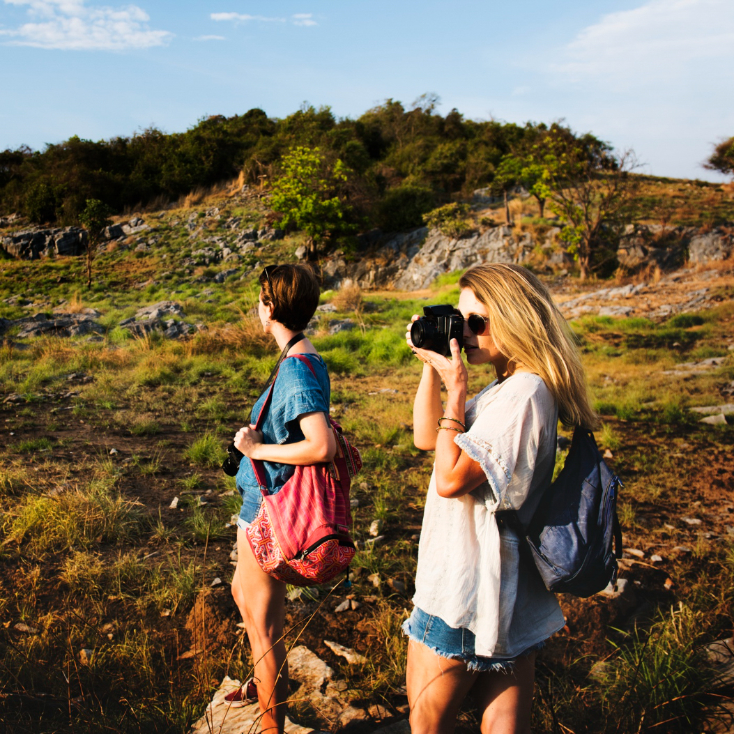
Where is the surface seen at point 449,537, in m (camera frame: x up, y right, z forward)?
(-0.47, 0.23, 1.35)

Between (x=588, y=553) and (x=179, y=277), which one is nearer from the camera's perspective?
(x=588, y=553)

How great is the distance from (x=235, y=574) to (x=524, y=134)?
3575 cm

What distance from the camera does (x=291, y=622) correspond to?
2.66 meters

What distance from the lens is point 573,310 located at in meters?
12.9

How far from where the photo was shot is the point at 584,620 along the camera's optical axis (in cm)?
265

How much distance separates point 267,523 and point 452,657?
0.67 metres

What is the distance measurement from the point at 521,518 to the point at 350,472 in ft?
2.07

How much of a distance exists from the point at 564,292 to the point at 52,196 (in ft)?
109

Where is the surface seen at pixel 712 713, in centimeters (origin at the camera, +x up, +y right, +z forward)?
(-139, 139, 197)

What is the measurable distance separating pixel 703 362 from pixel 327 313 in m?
8.29

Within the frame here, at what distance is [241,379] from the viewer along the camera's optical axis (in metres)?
7.47

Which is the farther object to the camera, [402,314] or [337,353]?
[402,314]

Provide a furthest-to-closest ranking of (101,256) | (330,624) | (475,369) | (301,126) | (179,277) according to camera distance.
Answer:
(301,126) → (101,256) → (179,277) → (475,369) → (330,624)

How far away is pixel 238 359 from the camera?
8.48 metres

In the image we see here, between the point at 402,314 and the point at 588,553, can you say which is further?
the point at 402,314

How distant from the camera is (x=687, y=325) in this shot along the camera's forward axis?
10.6 metres

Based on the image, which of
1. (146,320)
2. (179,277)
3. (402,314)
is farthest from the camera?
(179,277)

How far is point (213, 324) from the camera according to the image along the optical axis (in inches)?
441

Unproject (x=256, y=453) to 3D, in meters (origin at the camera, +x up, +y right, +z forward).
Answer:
(-0.29, -0.37, 1.64)

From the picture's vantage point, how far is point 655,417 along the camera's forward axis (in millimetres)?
5789

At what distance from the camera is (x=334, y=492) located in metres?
1.58

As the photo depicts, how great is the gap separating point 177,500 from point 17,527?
3.36ft
